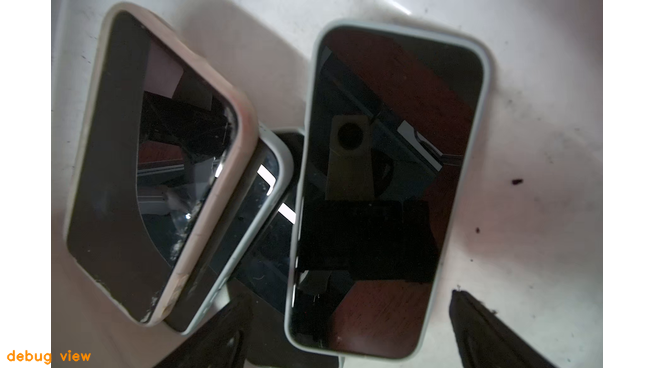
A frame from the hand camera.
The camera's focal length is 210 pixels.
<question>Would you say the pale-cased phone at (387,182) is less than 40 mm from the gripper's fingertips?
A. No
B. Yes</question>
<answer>A. No</answer>
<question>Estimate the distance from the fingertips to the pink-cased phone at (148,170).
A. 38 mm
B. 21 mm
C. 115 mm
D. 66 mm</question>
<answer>C. 115 mm</answer>
